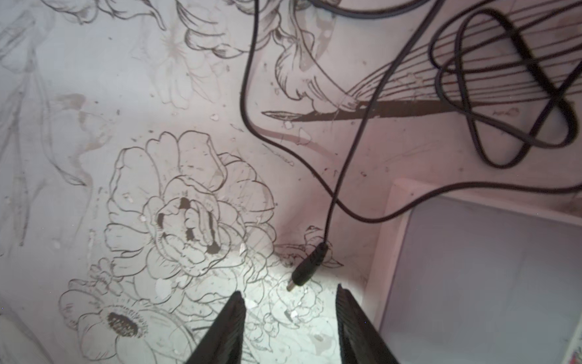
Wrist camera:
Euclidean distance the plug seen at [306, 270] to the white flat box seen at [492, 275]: 7.4 cm
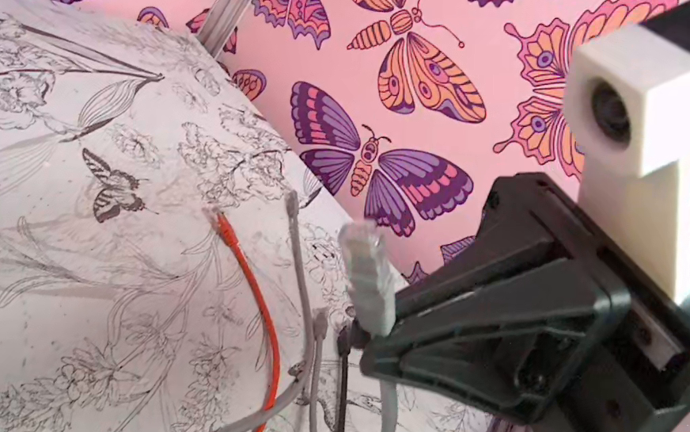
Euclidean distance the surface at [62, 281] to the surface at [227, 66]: 60.7 cm
